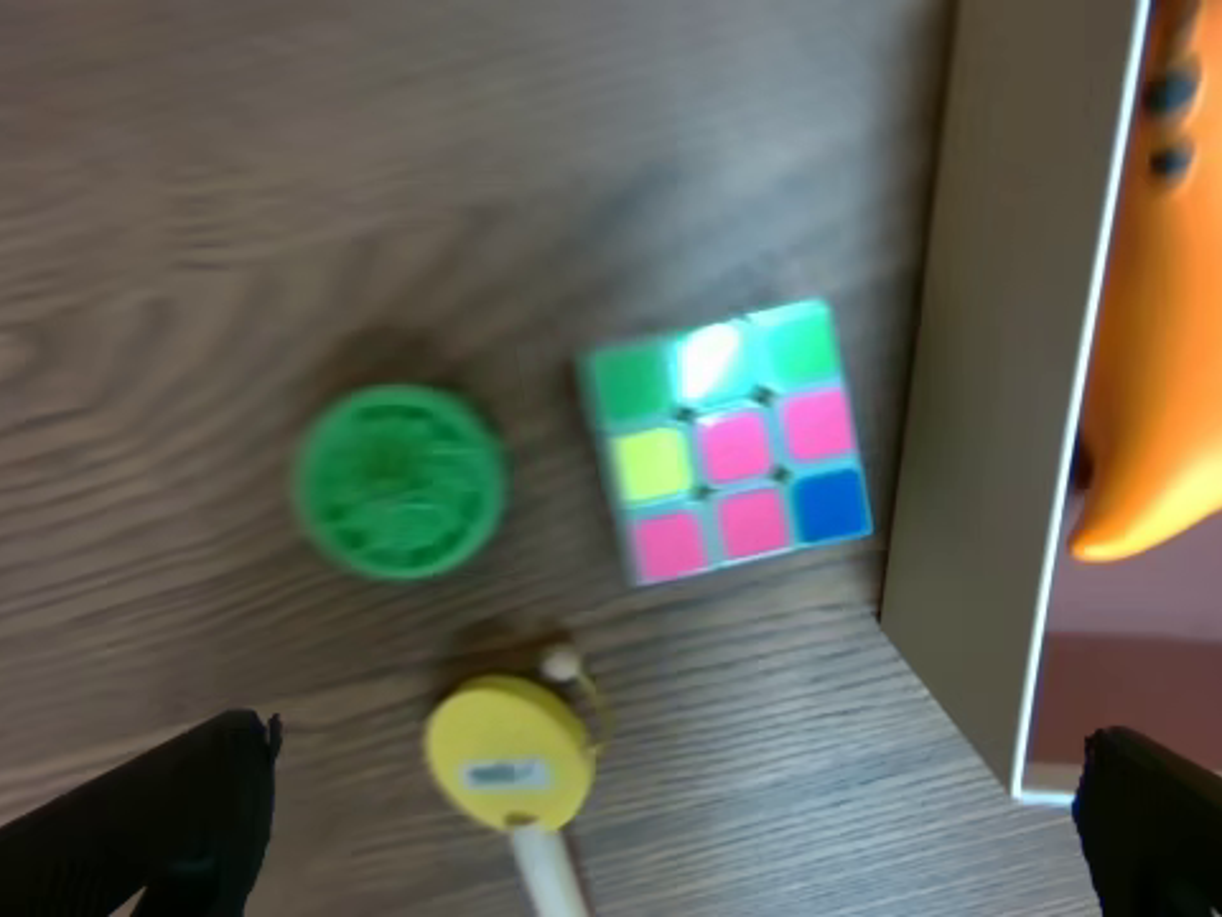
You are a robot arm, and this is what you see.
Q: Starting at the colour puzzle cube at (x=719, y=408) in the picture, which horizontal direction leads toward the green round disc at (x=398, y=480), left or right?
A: left
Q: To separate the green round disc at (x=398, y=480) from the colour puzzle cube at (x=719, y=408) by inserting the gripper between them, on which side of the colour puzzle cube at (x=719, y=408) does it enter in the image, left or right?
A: left
